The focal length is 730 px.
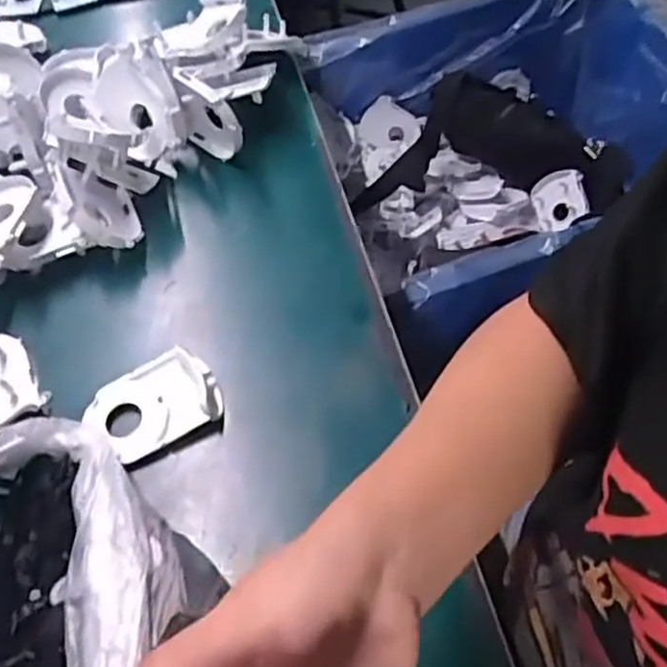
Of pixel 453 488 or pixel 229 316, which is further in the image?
pixel 229 316

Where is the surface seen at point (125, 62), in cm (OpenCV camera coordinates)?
(-15.5, -20.1, 53.3)

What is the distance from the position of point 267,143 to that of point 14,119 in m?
0.186

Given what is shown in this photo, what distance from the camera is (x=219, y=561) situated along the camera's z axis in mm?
408

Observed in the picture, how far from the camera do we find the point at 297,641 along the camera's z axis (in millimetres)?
236

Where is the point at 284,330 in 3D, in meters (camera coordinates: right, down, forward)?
(-0.033, -0.003, 0.485)

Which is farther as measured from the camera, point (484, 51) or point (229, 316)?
point (484, 51)

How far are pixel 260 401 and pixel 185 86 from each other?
24.8 centimetres

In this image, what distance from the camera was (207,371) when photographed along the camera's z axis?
0.466 m

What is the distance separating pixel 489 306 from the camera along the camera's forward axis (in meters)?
0.707

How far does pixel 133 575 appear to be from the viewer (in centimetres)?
36.4

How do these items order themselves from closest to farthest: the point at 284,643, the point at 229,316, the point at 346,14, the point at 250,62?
1. the point at 284,643
2. the point at 229,316
3. the point at 250,62
4. the point at 346,14

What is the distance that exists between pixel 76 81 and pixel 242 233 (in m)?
0.196

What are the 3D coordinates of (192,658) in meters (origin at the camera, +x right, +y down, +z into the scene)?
(-0.042, 0.096, 0.222)

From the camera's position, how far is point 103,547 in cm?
37.2

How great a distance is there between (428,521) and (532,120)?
73.6 cm

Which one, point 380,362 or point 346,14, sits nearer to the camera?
point 380,362

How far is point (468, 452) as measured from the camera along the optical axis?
1.058ft

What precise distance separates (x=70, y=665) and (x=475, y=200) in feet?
2.335

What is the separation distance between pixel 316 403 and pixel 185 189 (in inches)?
8.78

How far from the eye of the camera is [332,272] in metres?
0.506

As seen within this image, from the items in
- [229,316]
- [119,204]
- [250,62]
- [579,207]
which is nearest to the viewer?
[229,316]

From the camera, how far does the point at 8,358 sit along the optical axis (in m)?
0.481
